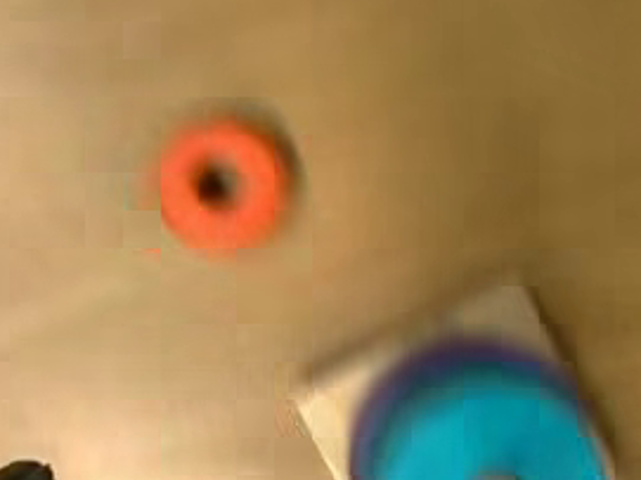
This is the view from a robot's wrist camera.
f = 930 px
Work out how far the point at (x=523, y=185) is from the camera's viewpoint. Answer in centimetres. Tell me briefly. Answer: Along the camera's viewing axis, the point at (x=523, y=185) is 32.4 cm out.
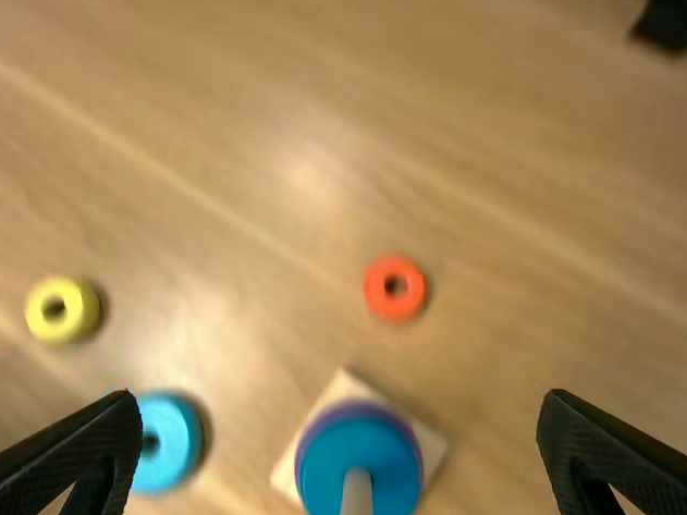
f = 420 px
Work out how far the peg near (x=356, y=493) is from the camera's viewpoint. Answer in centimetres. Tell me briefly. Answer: Along the camera's viewing axis, the peg near (x=356, y=493) is 19.8 cm out.
